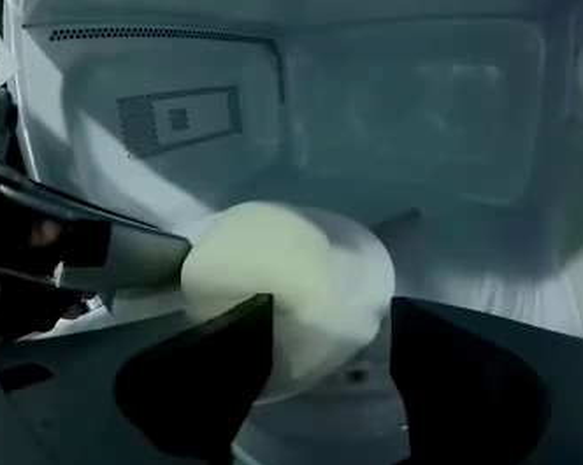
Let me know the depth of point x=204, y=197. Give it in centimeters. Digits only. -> 26.0
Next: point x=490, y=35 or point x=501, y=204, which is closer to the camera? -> point x=490, y=35
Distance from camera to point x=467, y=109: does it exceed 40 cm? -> No.
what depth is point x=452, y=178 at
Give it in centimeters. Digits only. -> 23.0
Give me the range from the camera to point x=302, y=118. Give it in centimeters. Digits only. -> 30.4
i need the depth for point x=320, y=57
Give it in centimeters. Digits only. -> 24.9
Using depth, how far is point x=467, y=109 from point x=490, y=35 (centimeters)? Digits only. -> 7.0
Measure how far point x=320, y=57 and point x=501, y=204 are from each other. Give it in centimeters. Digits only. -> 24.7
